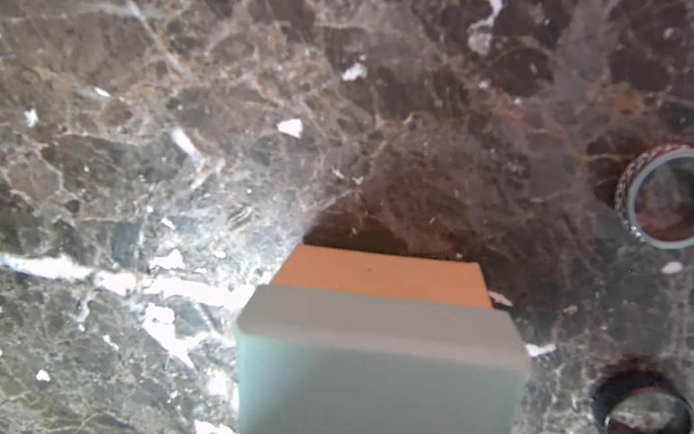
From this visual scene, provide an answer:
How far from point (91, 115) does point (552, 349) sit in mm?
135

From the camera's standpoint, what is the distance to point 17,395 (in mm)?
150

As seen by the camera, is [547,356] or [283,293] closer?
[283,293]

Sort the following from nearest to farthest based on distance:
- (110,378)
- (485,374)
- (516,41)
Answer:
1. (485,374)
2. (516,41)
3. (110,378)

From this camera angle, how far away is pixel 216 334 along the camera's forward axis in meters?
0.132

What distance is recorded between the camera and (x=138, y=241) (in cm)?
12.7

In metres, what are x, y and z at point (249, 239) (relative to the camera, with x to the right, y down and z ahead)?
(-0.026, 0.006, 0.122)

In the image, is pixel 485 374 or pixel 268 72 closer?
pixel 485 374

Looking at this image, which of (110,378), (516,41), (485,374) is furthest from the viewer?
(110,378)

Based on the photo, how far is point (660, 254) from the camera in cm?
10.7

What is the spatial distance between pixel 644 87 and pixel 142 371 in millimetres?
154

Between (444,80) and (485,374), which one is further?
(444,80)

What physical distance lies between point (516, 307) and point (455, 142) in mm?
44

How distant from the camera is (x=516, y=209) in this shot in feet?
0.357

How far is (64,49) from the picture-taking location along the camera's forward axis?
0.115 meters

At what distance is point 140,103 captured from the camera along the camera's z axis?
4.55 inches

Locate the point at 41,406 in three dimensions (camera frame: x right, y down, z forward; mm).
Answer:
(-101, 59, 150)

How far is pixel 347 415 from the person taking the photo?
0.247ft

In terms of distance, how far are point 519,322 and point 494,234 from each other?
0.025 meters

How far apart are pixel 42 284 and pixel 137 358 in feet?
0.114

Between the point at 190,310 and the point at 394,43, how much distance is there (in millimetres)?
89

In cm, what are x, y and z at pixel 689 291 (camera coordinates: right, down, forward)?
(8.6, 1.7, 10.8)

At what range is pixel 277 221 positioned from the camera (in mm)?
119
